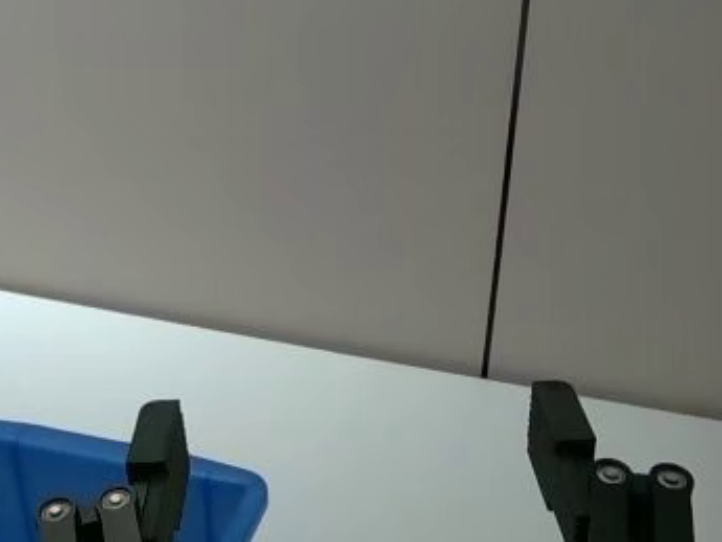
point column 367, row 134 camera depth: 52.1 centimeters
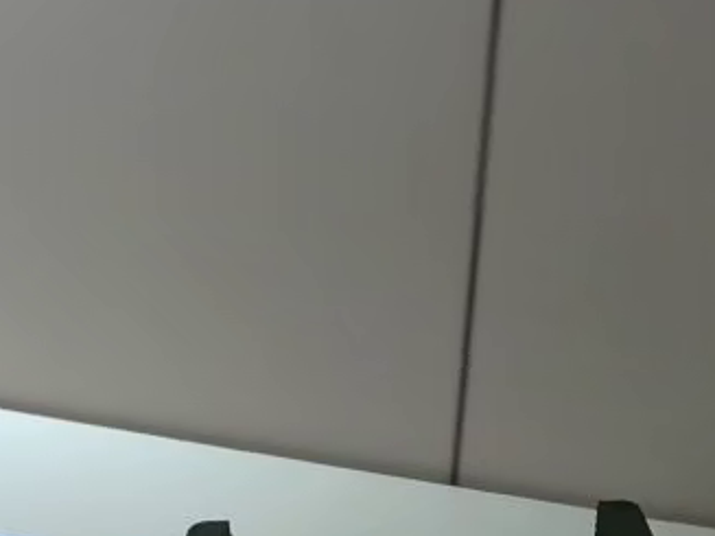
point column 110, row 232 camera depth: 58.0 centimeters
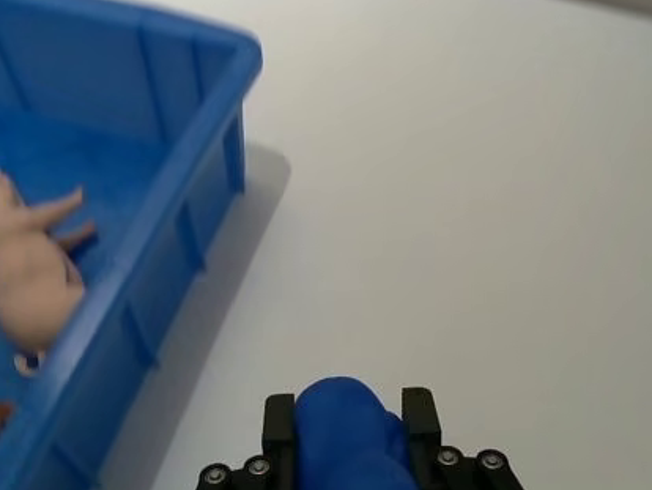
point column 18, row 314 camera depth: 21.5 centimeters
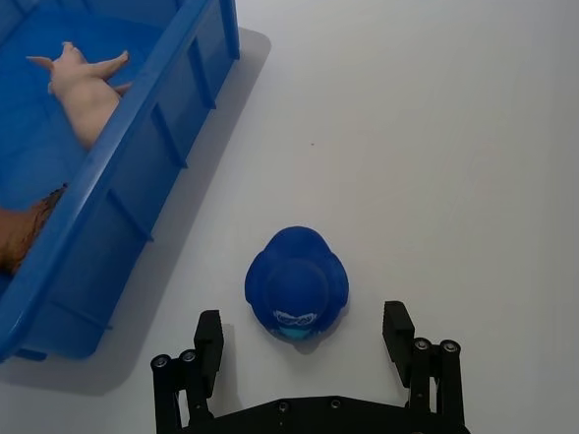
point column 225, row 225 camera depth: 20.8 centimeters
